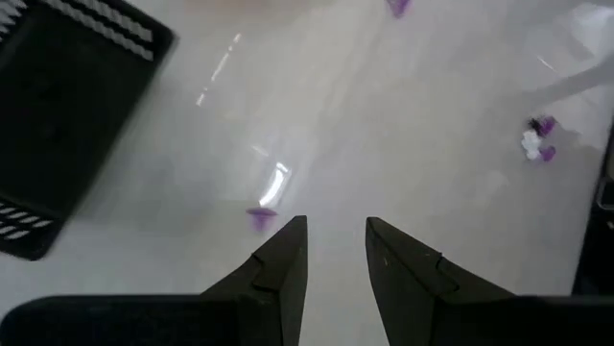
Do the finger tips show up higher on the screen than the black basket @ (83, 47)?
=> no
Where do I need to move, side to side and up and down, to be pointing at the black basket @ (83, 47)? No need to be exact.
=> left: 17cm, then up: 7cm
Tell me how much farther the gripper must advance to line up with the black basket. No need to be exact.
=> 14cm
